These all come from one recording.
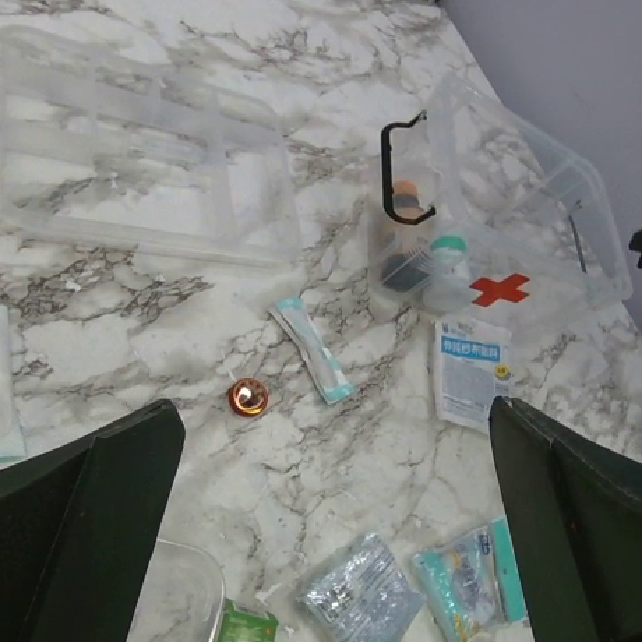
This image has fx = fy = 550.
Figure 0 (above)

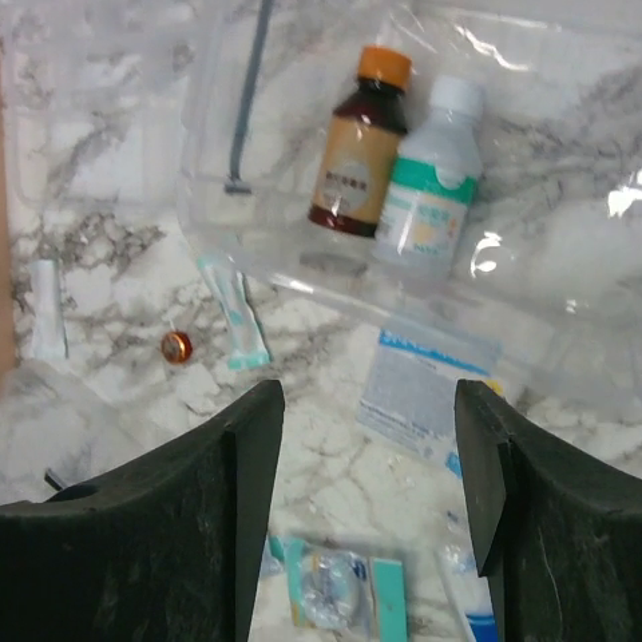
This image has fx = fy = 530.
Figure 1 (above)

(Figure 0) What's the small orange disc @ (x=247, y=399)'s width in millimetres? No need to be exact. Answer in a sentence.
The physical width of the small orange disc @ (x=247, y=399) comes out to 27mm.
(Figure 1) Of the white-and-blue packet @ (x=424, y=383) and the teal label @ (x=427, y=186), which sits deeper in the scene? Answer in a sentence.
Checking the white-and-blue packet @ (x=424, y=383) against the teal label @ (x=427, y=186), the farther from the camera turns out to be the white-and-blue packet.
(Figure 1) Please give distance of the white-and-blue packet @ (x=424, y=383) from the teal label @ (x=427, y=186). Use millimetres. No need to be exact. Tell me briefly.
The white-and-blue packet @ (x=424, y=383) and the teal label @ (x=427, y=186) are 114mm apart.
